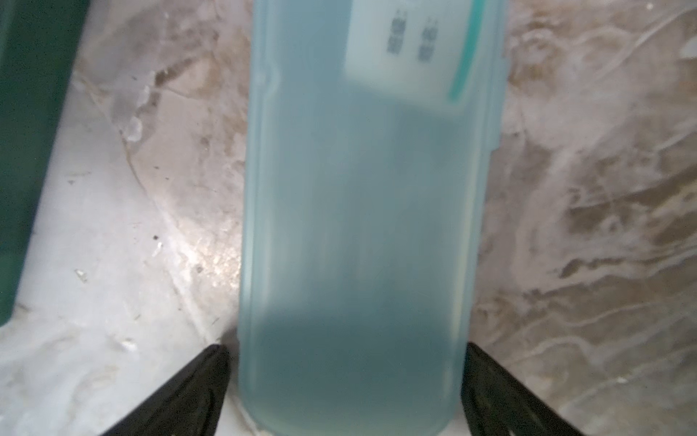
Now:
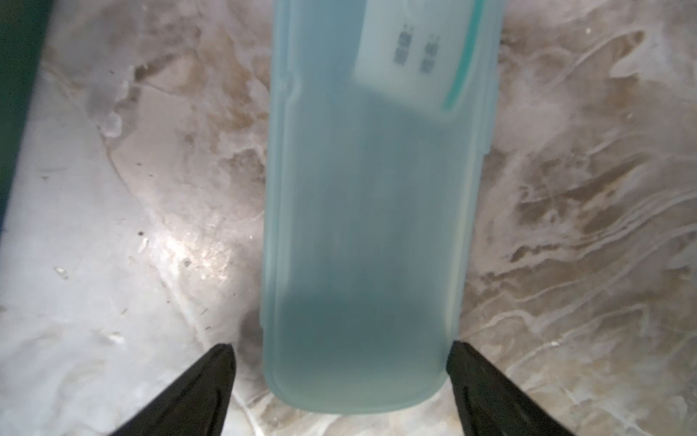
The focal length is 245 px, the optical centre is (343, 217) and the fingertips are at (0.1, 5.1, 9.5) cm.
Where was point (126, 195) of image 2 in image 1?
[143, 199]
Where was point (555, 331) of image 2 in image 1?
[622, 365]
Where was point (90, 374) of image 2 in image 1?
[102, 381]
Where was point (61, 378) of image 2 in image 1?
[76, 383]
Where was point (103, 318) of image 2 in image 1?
[117, 323]
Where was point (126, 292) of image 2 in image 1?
[140, 297]
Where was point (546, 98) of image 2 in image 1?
[599, 86]
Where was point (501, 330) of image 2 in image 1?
[550, 360]
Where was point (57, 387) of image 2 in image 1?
[72, 392]
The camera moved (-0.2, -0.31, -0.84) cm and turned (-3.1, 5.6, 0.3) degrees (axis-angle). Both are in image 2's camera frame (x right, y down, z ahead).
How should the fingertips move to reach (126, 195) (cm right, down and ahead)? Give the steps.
Same point in image 1: (143, 199)
Lens distortion: small
Without the rotation = (143, 199) rotated by (3.1, -5.6, -0.3) degrees = (98, 185)
Parallax in x = 98 - 126 = -28 px
Pixels from centre = 98 - 343 = -245 px
Depth = (focal length * move right - pixels from centre * move ahead) / parallax = (245 * (-0.2) - (-245) * (-0.84)) / (-28) = (-49 - 205.8) / (-28) = -254.8 / (-28) = 9.1 cm
Right of the camera = (x - centre x) * depth / focal length = (126 - 343) * 9.1 / 245 = -8.1 cm
Down from the camera = (y - centre y) * depth / focal length = (195 - 217) * 9.1 / 245 = -0.8 cm
From the fingertips = (right, down, depth) - fingertips = (-8.1, -0.8, 9.1) - (0.1, 5.1, 9.5) = (-8.2, -5.9, -0.4) cm
Between the fingers? no
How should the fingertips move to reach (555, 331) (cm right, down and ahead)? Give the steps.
Same point in image 1: (622, 365)
Lens distortion: small
Without the rotation = (622, 365) rotated by (3.1, -5.6, -0.3) degrees = (566, 333)
Parallax in x = 566 - 555 = 11 px
Pixels from centre = 566 - 343 = 223 px
Depth = (focal length * move right - pixels from centre * move ahead) / parallax = (245 * (-0.2) - 223 * (-0.84)) / 11 = (-49 - (-187.32)) / 11 = 138.32 / 11 = 12.6 cm
Right of the camera ~ 11.0 cm
Down from the camera ~ 5.5 cm
From the fingertips = (right, down, depth) - fingertips = (11.0, 5.5, 12.6) - (0.1, 5.1, 9.5) = (10.9, 0.4, 3.1) cm
Between the fingers? no
